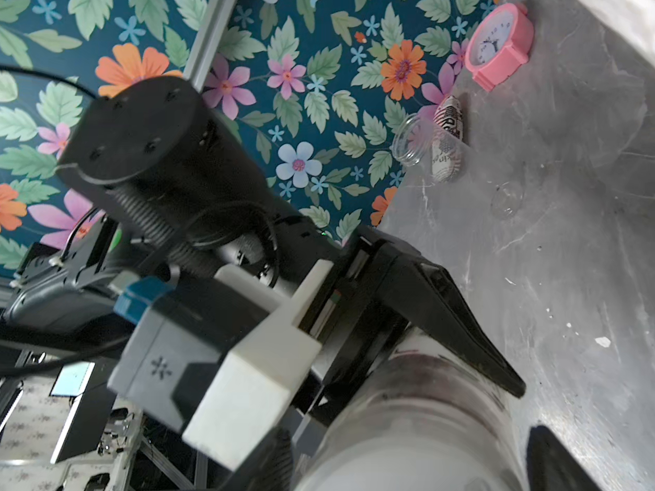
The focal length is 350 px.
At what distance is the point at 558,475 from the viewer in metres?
0.066

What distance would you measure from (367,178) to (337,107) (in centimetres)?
14.9

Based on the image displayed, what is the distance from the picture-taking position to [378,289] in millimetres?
169

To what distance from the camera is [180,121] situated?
0.575 feet

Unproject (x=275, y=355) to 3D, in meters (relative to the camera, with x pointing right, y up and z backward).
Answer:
(-0.015, -0.033, -0.118)

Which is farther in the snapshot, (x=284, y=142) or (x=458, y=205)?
(x=284, y=142)

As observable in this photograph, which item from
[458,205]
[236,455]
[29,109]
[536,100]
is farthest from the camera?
[29,109]

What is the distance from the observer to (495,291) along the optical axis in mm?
414

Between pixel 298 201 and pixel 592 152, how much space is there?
1.778 ft

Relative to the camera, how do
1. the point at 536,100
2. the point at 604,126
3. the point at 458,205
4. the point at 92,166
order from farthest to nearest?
the point at 458,205
the point at 536,100
the point at 604,126
the point at 92,166

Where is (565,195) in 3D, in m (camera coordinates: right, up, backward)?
(0.275, 0.054, -0.360)

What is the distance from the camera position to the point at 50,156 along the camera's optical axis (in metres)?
0.652

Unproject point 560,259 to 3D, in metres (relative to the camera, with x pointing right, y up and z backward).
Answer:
(0.257, -0.015, -0.346)

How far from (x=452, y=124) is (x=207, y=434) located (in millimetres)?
555

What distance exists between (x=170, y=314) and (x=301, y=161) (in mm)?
630

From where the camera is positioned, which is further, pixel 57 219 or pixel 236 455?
pixel 57 219

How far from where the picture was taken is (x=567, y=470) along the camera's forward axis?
0.066 metres

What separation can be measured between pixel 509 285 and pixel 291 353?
361 millimetres

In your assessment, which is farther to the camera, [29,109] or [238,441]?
[29,109]

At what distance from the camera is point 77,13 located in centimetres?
57.6

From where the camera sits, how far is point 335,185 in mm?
754

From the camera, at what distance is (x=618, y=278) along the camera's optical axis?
0.941ft

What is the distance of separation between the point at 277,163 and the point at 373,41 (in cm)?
27.9
